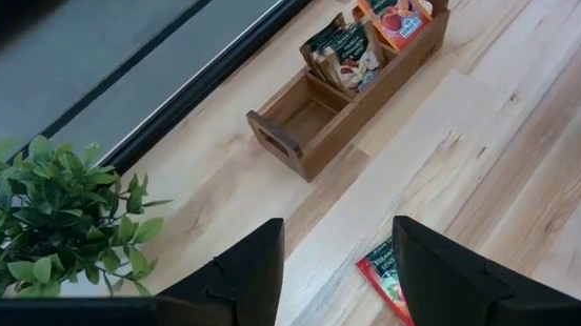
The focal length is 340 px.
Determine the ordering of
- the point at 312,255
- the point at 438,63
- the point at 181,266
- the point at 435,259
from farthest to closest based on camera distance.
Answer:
the point at 438,63, the point at 181,266, the point at 312,255, the point at 435,259

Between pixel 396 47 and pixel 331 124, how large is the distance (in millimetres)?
120

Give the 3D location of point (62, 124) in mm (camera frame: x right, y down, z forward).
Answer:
(-1171, -196, 1818)

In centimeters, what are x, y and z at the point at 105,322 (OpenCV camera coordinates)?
(-1.9, 1.7, 3.6)

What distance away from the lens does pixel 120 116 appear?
1.75m

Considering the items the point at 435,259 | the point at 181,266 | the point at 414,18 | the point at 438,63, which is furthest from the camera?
the point at 438,63

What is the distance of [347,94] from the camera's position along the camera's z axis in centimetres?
35.6

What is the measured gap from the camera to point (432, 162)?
0.34 m

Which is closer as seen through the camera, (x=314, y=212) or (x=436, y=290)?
(x=436, y=290)

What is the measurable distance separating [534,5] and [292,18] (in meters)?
0.31

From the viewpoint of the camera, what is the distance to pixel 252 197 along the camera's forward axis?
37.0 centimetres

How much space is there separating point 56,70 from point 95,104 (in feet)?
1.43

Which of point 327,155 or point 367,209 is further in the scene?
point 327,155

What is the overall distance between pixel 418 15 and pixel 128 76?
5.980 feet

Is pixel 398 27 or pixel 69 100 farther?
pixel 69 100

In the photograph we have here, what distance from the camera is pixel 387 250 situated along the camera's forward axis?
30.7 cm

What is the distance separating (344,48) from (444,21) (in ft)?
0.44

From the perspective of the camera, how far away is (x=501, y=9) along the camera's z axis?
1.358 feet

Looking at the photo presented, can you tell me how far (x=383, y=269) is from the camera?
0.30 m

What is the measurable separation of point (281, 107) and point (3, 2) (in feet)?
8.47

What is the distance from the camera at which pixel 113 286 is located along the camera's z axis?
0.29 m

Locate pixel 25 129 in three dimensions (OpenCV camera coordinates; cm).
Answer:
(-138.8, -17.2, 186.3)

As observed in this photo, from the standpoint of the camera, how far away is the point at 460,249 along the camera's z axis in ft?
0.25
